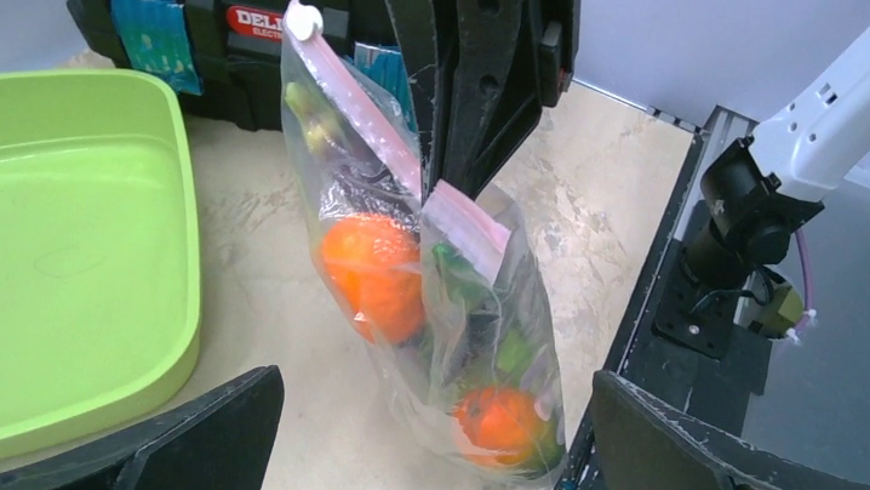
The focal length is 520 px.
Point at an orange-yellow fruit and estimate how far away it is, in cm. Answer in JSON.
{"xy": [366, 248], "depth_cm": 28.7}
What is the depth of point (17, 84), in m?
0.480
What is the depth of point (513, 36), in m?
0.182
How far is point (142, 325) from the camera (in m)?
0.441
